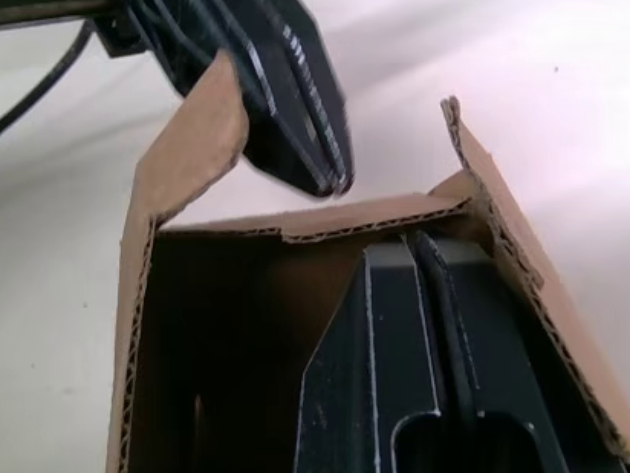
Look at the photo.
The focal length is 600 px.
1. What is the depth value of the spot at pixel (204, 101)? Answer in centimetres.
10.6
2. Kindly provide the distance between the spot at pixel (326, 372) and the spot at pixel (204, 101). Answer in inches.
2.3
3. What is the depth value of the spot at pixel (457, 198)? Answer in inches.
4.4
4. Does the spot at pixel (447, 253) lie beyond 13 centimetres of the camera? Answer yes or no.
No
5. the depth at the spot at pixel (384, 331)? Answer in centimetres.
6.6
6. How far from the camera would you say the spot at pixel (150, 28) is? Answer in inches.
5.4
